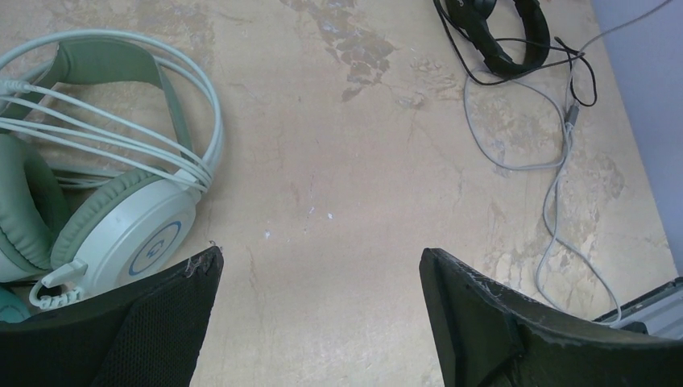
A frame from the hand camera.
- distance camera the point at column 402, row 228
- Around 41.5 cm
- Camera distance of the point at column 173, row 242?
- Around 29.1 cm
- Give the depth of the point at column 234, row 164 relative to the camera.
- Around 35.4 cm
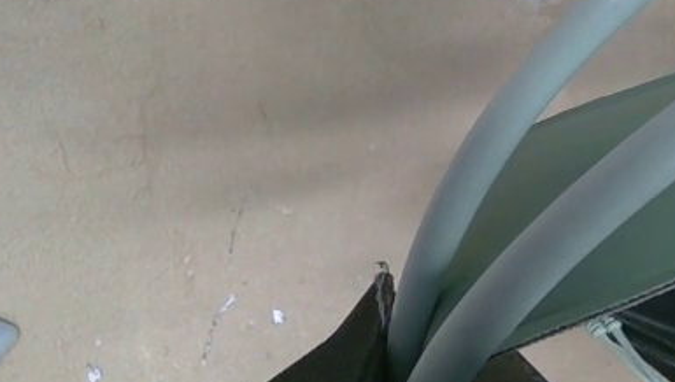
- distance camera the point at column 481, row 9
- Around 33.8 cm
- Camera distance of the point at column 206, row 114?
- Around 30.4 cm
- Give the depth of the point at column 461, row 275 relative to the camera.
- Around 10.3 cm
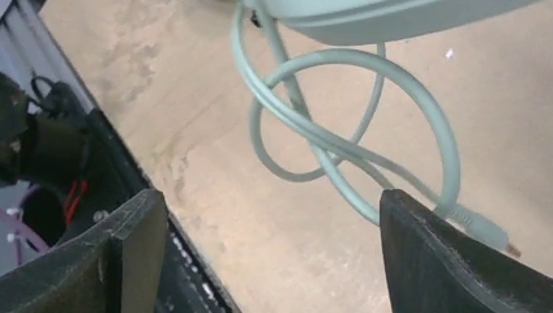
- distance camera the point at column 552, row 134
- Around 31.7 cm
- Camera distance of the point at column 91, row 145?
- Around 54.6 cm
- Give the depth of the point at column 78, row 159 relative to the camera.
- Around 53.0 cm
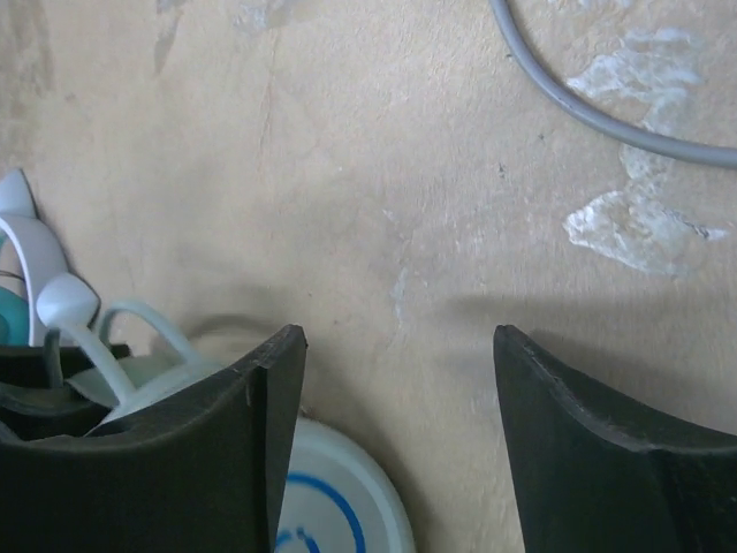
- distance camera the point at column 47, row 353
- Around 26.8 cm
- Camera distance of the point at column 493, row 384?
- Around 15.8 cm
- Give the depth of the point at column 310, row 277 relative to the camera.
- Around 21.1 cm
